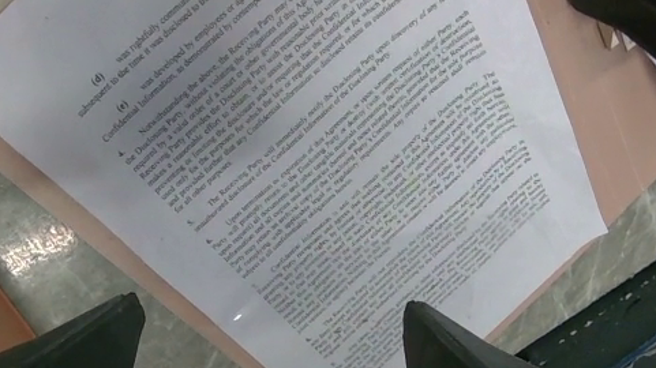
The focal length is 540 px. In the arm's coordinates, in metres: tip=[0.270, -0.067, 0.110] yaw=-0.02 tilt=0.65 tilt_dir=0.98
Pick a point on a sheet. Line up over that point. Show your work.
Sheet: at (306, 109)
Going straight down, the gripper lands at: (192, 215)
Offset right in the image ≈ 0.053 m
Offset up in the image ≈ 0.045 m
Image right, in the arm's axes = (cos(yaw), sin(yaw)) = (cos(-0.02), sin(-0.02)) = (1.000, -0.020)
Image up, in the arm's axes = (-sin(yaw), cos(yaw)) = (0.020, 1.000)
Move = offset right · image right + offset up · image up = 0.053 · (1.000, -0.020) + 0.045 · (0.020, 1.000) = (0.054, 0.044) m
Goal = tip + move = (0.270, -0.067) + (0.054, 0.044) = (0.324, -0.023) m
Length of the move = √(0.054² + 0.044²) = 0.070 m
Already lined up (within 0.02 m)? 0.070 ≥ 0.02, so no
